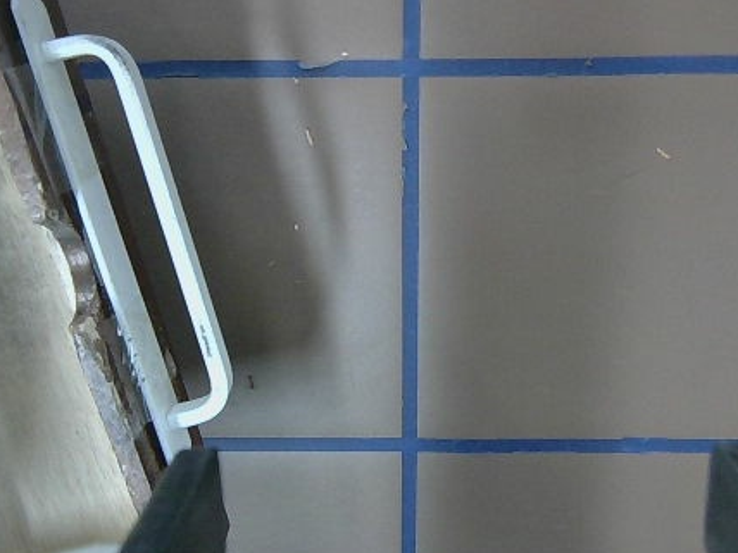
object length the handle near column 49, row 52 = 6 in
